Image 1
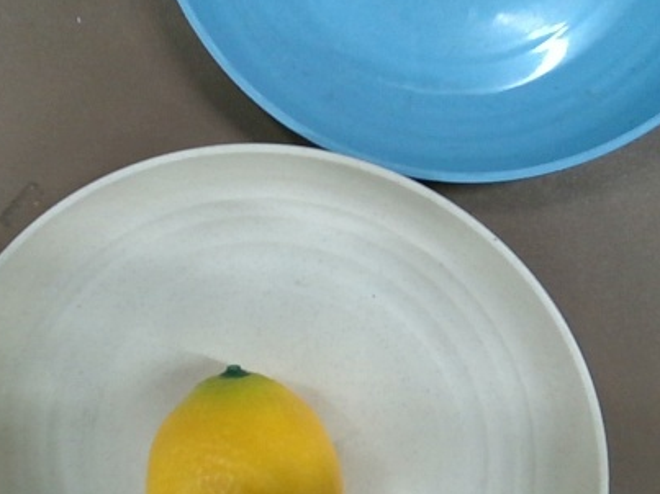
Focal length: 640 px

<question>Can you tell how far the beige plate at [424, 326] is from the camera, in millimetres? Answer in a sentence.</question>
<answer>The beige plate at [424, 326] appears at a camera distance of 217 mm.</answer>
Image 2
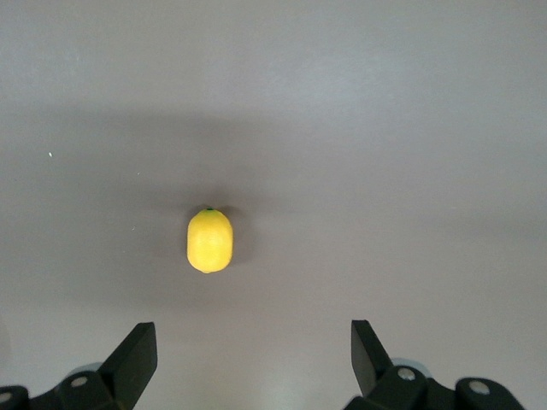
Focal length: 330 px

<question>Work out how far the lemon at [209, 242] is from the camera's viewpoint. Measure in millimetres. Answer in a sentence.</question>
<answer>The z-distance from the camera to the lemon at [209, 242] is 410 mm.</answer>
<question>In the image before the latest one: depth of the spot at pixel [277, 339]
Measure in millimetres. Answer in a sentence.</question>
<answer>From the lens, the spot at pixel [277, 339] is about 221 mm away.</answer>
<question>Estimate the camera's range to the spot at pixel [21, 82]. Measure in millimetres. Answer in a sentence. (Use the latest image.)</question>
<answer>The spot at pixel [21, 82] sits 411 mm from the camera.</answer>
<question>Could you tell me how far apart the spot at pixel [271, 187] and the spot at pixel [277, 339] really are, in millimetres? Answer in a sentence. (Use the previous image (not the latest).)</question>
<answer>In the real scene, the spot at pixel [271, 187] and the spot at pixel [277, 339] are separated by 54 mm, point to point.</answer>
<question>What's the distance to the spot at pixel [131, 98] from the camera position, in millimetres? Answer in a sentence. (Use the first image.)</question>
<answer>The depth of the spot at pixel [131, 98] is 223 mm.</answer>
